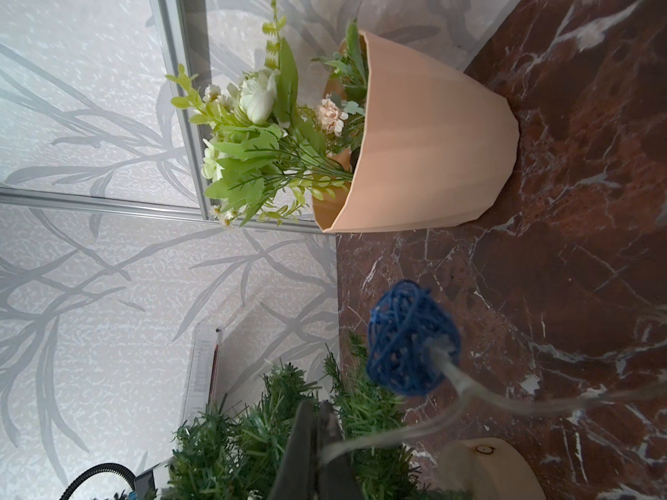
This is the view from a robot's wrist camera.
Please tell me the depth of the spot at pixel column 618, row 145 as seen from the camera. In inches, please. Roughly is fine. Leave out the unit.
9

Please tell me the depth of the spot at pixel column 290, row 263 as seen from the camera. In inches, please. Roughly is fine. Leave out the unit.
34

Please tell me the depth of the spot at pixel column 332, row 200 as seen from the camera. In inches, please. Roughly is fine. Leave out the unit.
15

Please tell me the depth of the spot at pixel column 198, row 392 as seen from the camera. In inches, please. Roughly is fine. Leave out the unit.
27

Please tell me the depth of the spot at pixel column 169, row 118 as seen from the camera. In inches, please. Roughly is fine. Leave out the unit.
20

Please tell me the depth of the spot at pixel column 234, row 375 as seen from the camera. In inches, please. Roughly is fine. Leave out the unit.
29

